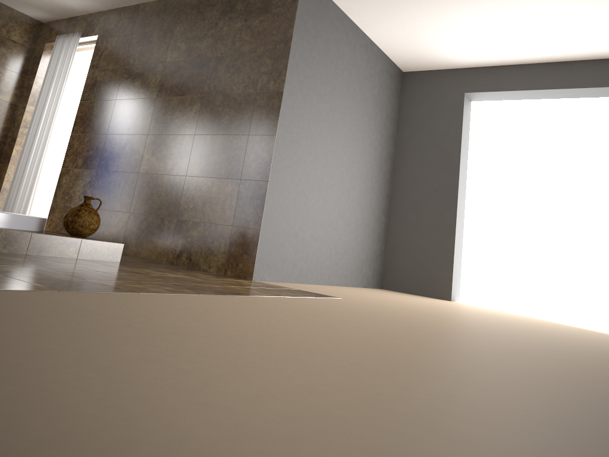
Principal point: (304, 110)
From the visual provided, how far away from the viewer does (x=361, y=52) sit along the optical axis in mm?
5235

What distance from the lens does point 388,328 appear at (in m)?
2.04

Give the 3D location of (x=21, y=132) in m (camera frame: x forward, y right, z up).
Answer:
(5.91, -3.25, -0.26)

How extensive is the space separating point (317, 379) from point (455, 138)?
4883 millimetres

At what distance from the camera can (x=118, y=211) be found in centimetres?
461

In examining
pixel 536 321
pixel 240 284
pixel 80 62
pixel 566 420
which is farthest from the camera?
pixel 80 62

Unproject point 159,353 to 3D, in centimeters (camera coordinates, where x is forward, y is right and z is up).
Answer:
(102, -29, -48)

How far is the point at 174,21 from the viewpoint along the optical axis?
198 inches

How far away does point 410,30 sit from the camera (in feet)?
16.7

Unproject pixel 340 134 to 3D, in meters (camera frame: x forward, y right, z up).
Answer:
(4.81, 0.34, -0.22)

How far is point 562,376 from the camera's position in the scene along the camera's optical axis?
149cm

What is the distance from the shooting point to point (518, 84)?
17.8ft

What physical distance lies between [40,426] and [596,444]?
84 centimetres

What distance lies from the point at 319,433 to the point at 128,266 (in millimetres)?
2802

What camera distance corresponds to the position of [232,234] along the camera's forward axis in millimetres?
3872

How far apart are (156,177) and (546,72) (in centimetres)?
401

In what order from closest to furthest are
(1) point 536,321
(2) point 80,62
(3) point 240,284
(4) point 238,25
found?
1. (3) point 240,284
2. (1) point 536,321
3. (4) point 238,25
4. (2) point 80,62

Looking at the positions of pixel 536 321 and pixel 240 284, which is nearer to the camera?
pixel 240 284

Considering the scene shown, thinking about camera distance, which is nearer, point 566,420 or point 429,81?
point 566,420

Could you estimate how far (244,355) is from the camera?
1124 millimetres

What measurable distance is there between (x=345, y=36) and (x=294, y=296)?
2.74m

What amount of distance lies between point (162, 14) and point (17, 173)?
238cm

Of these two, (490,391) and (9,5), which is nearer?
(490,391)
